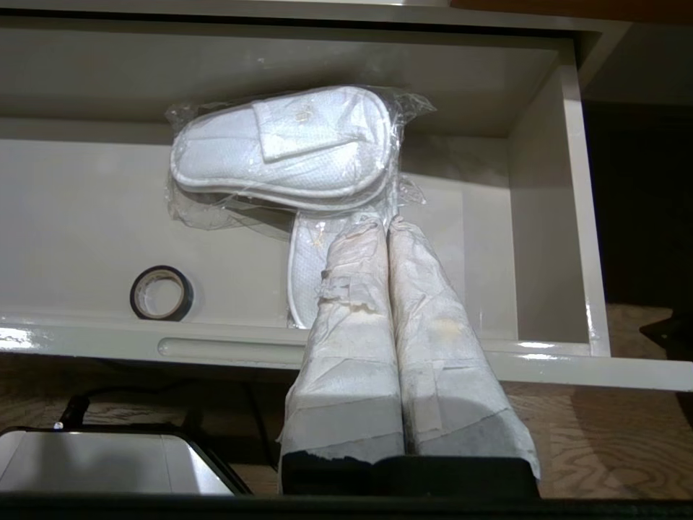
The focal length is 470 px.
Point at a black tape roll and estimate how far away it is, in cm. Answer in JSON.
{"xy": [157, 273], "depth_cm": 50.5}
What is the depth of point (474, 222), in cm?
53.0
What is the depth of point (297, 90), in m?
0.49
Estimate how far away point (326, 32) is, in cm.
40.4
